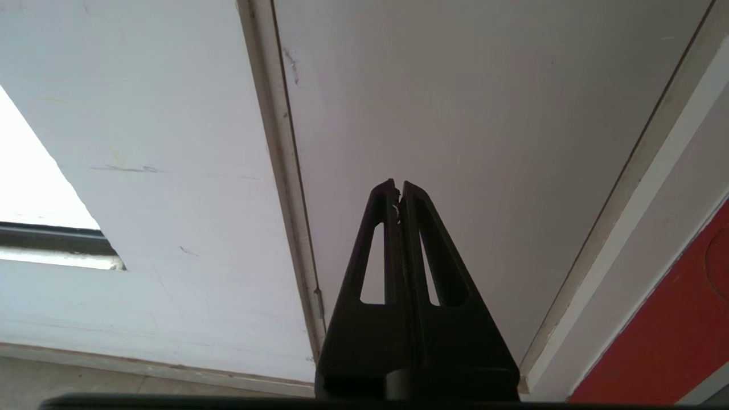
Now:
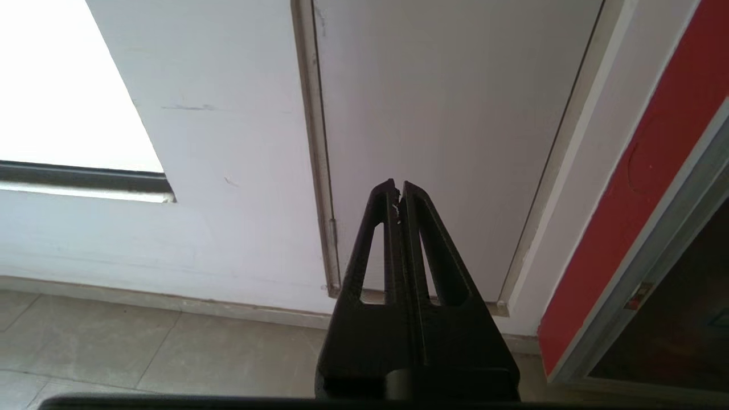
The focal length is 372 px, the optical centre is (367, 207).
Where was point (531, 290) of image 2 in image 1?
[557, 370]
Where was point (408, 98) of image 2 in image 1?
[410, 160]
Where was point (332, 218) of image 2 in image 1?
[317, 289]
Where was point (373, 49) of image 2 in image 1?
[363, 100]
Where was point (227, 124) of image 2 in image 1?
[176, 189]
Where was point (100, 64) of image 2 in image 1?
[13, 109]
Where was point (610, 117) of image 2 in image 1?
[683, 192]
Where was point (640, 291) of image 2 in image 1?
out of view
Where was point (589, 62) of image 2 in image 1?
[657, 120]
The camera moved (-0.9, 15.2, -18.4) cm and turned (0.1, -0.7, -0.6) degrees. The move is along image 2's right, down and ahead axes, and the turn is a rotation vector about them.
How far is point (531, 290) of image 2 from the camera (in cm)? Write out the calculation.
Match in image 1: (557, 370)
Lens distortion: small
Corrected for the turn = (557, 370) rotated by (-0.1, 0.7, 0.6) degrees = (561, 374)
Parallax in y = 374 - 290 = 84 px
Pixels from centre = 374 - 207 = 167 px
Depth = (focal length * move down - pixels from centre * move ahead) / parallax = (372 * 15.2 - 167 * (-18.4)) / 84 = (5654.4 - (-3072.8)) / 84 = 8727.2 / 84 = 103.9 cm
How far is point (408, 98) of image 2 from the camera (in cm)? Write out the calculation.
Match in image 1: (410, 160)
Lens distortion: small
Corrected for the turn = (410, 160) rotated by (-0.1, 0.7, 0.6) degrees = (415, 161)
Parallax in y = 161 - 98 = 63 px
Pixels from centre = 161 - 207 = -46 px
Depth = (focal length * move down - pixels from centre * move ahead) / parallax = (372 * 15.2 - (-46) * (-18.4)) / 63 = (5654.4 - 846.4) / 63 = 4808 / 63 = 76.3 cm
